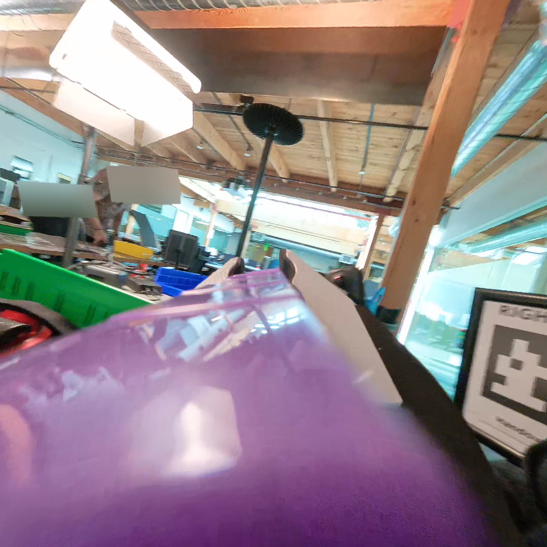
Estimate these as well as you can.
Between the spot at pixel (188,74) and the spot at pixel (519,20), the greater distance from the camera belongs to the spot at pixel (519,20).
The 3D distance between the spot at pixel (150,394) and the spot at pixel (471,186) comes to 556.7 cm.
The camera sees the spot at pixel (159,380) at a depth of 6.7 cm.
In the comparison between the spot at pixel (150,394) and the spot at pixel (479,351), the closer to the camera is the spot at pixel (150,394).
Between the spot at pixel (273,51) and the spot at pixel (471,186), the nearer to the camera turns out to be the spot at pixel (273,51).
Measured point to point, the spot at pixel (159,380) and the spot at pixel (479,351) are 68.4 cm apart.
